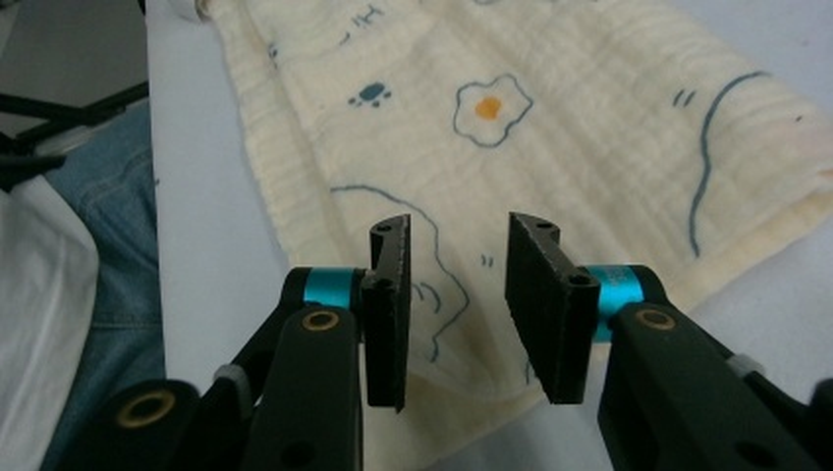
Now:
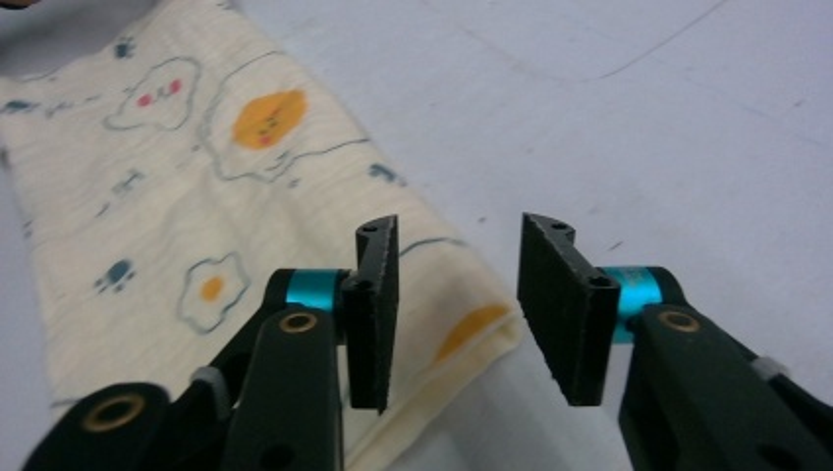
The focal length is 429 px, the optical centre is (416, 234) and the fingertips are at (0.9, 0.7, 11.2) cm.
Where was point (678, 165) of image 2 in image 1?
out of view
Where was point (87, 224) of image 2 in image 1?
[331, 50]
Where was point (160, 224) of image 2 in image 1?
[408, 54]
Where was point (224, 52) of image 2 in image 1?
out of view
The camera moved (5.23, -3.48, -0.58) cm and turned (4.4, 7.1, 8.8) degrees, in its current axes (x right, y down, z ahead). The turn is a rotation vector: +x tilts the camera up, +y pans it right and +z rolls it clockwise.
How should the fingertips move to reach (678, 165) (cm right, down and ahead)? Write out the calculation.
Same point in image 1: out of view, so can't triangulate
Estimated depth ≈ 14.4 cm
Right of the camera = (x − centre x) × depth ÷ focal length = (678 − 416) × 14.4 ÷ 429 = 8.8 cm
Down from the camera = (y − centre y) × depth ÷ focal length = (165 − 234) × 14.4 ÷ 429 = -2.3 cm
Offset = (right, down, depth) − fingertips = (8.8, -2.3, 14.4) − (0.9, 0.7, 11.2) = (7.9, -3.0, 3.2) cm
Would closing now pinch that exact spot? no
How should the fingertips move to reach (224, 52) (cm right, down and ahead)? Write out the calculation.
Same point in image 1: out of view, so can't triangulate
Estimated depth ≈ 24.3 cm
Right of the camera ≈ -10.9 cm
Down from the camera ≈ -10.5 cm
Offset = (right, down, depth) − fingertips = (-10.9, -10.5, 24.3) − (0.9, 0.7, 11.2) = (-11.8, -11.2, 13.1) cm
Would closing now pinch that exact spot? no
